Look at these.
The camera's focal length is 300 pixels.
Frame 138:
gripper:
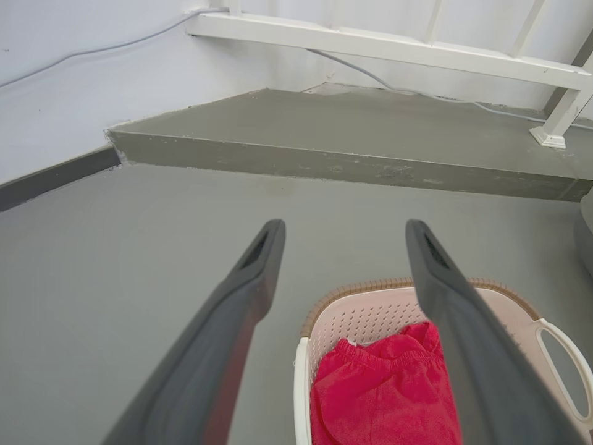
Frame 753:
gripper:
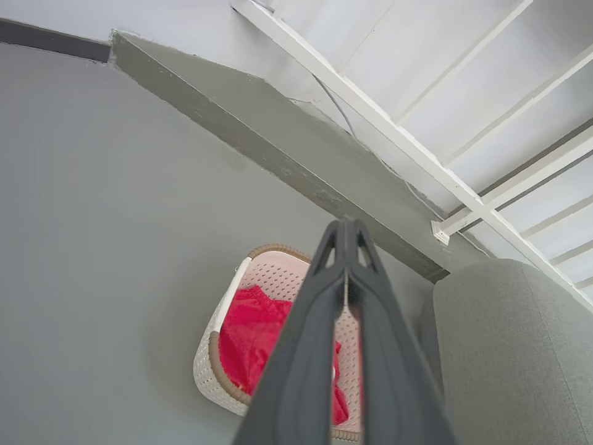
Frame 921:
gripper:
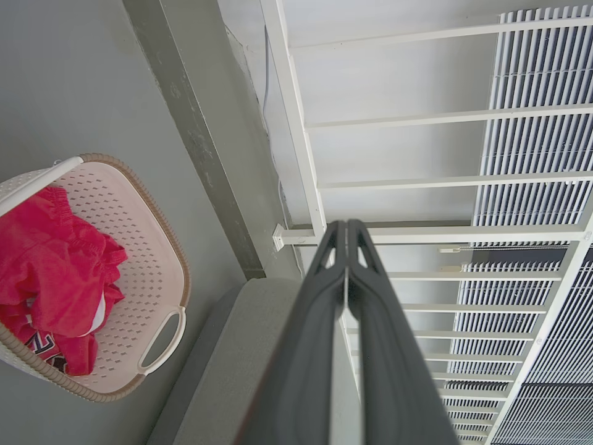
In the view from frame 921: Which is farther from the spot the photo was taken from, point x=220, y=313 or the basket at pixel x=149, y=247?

Point x=220, y=313

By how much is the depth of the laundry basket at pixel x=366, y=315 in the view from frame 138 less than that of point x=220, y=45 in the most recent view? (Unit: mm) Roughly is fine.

371 mm

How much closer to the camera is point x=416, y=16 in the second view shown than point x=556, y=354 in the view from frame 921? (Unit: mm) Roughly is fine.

438 mm

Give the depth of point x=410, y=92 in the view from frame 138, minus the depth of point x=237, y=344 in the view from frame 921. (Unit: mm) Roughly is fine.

140 mm

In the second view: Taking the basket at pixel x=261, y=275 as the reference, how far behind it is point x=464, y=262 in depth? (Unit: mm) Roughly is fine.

428 mm

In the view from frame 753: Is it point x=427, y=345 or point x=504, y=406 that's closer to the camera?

Point x=504, y=406

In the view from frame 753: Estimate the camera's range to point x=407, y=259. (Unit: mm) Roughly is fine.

856 mm

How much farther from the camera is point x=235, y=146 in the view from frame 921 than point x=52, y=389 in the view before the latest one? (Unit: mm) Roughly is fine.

442 mm

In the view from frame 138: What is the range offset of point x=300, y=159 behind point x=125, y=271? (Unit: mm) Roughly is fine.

120 mm

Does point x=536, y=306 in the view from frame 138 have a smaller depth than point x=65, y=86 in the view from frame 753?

Yes

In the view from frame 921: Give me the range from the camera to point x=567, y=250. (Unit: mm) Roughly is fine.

827 mm

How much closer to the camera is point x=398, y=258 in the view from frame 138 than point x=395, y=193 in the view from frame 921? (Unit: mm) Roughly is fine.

483 mm

